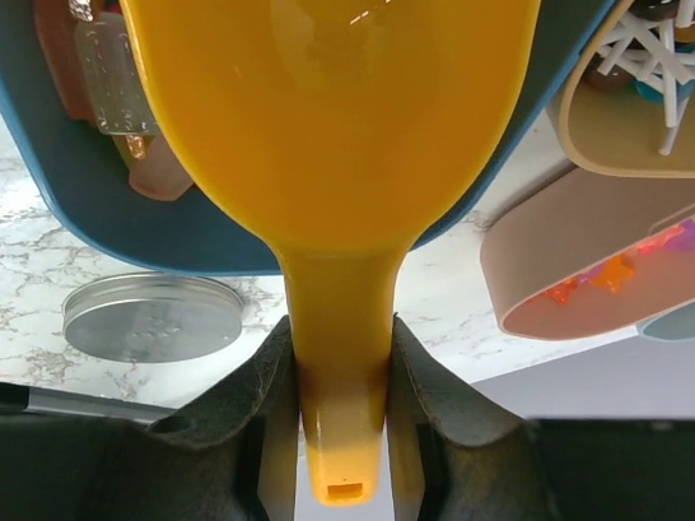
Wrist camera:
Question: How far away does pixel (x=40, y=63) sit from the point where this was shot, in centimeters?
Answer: Pixel (x=40, y=63) sits about 9 centimeters away.

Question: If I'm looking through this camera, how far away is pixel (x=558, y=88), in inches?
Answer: The depth is 4 inches.

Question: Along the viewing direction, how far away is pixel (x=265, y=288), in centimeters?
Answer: Its depth is about 25 centimeters.

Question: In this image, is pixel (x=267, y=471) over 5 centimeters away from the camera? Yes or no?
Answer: Yes.

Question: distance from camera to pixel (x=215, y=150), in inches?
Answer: Depth: 3 inches.

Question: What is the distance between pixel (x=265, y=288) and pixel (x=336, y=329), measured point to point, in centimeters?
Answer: About 15 centimeters.

